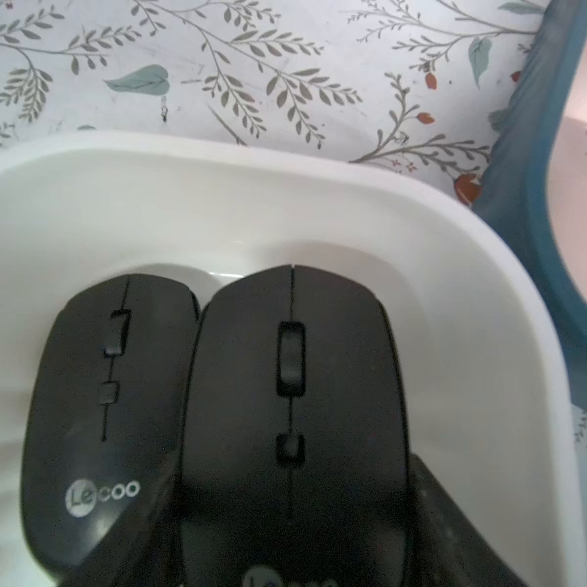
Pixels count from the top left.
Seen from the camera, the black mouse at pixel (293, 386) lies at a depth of 8 centimeters.
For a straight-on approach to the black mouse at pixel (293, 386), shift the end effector 0 centimeters left and 3 centimeters up.
